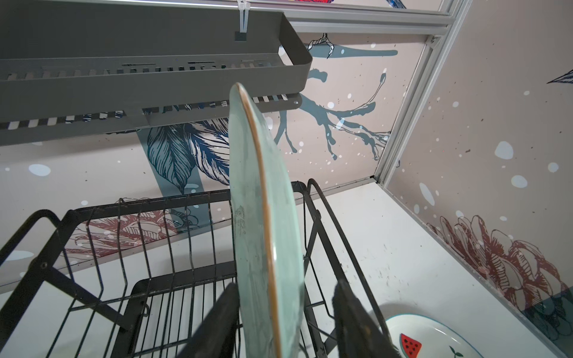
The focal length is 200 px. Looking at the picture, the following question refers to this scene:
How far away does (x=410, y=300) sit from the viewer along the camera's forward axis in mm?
404

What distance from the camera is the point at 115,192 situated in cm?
40.5

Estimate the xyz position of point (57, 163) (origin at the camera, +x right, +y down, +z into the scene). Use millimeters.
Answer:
(-385, -18, 340)

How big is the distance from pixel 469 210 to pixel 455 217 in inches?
1.57

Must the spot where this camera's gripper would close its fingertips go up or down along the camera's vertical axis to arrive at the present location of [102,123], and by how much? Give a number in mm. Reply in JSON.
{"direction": "up", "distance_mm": 100}

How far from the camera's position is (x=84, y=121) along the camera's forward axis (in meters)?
0.202

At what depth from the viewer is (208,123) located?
1.331ft

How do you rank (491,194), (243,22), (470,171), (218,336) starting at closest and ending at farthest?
(218,336)
(243,22)
(491,194)
(470,171)

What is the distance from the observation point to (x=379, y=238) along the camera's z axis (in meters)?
0.509

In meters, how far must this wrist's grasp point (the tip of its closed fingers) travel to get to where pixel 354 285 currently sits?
0.392

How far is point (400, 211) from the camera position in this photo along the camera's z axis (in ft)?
1.900

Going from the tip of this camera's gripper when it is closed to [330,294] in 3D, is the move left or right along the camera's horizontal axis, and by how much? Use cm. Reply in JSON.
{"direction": "right", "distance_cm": 9.3}

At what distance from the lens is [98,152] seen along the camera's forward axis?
0.356 m

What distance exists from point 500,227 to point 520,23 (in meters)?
0.368

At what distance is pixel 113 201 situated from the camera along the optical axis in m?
0.413

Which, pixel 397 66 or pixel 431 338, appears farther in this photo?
pixel 397 66

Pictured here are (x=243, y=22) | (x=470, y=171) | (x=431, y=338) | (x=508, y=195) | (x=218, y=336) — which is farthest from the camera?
(x=470, y=171)

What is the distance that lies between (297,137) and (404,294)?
0.395 m

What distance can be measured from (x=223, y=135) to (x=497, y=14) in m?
0.572

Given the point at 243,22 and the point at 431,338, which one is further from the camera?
the point at 431,338

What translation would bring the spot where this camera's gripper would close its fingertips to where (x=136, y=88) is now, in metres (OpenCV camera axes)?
(-0.135, -0.124, 0.089)

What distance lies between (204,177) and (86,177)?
8.02 inches

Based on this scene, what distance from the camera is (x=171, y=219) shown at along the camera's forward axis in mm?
487

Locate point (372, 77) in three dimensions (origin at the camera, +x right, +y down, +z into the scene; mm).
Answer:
(211, -219, 485)

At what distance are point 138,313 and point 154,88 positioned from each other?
0.339m

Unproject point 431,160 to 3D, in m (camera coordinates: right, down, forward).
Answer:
(0.398, -0.037, 0.550)

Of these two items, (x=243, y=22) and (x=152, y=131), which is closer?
(x=243, y=22)
